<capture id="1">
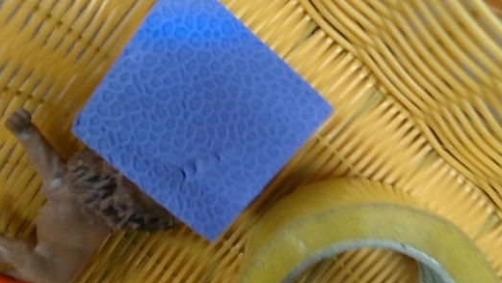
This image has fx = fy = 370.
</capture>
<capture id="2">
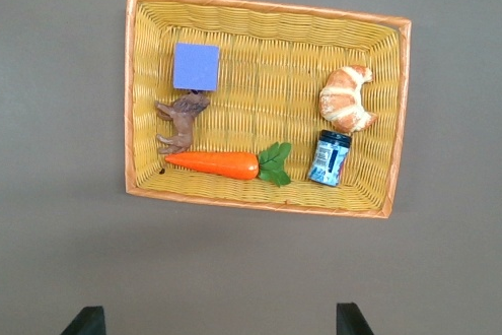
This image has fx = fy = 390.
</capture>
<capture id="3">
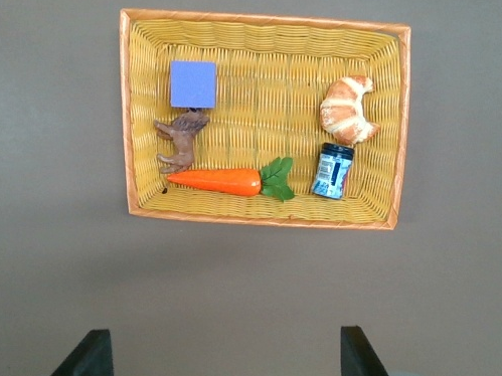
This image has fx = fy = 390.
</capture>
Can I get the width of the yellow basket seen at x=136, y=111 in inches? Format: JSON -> {"estimate_in": 15.4}
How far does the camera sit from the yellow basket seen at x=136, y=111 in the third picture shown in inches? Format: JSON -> {"estimate_in": 21.5}
